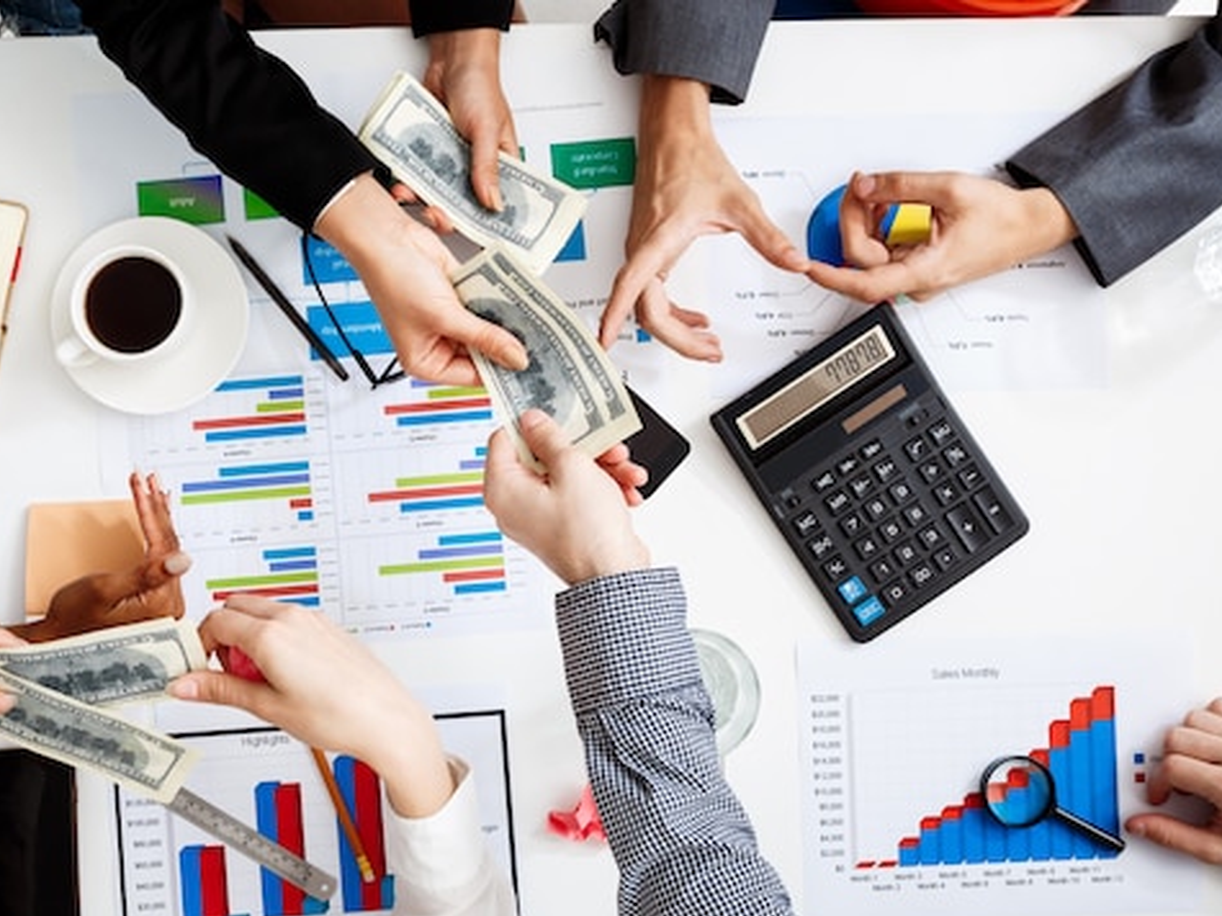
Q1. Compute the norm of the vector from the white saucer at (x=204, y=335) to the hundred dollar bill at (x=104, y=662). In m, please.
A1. Best guess: 0.243 m.

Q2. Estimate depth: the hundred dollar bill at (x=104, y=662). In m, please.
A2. It's roughly 1.125 m from the lens.

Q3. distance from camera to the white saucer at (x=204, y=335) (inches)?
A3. About 47.6 in.

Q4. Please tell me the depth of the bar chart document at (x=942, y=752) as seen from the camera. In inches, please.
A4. Somewhere near 48.8 in.

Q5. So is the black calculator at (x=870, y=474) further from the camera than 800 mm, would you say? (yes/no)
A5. yes

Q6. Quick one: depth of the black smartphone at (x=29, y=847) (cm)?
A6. About 121.9 cm.

